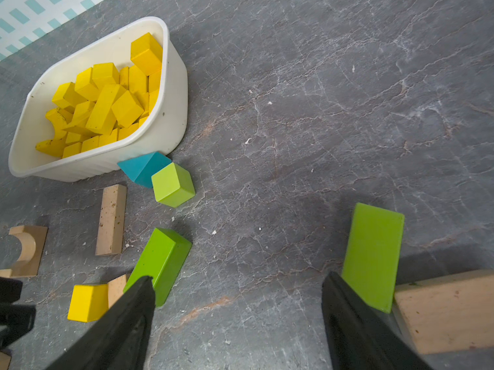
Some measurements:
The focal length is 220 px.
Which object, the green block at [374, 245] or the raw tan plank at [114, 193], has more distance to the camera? the raw tan plank
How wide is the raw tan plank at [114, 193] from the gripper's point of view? 3 cm
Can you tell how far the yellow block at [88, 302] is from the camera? 21 cm
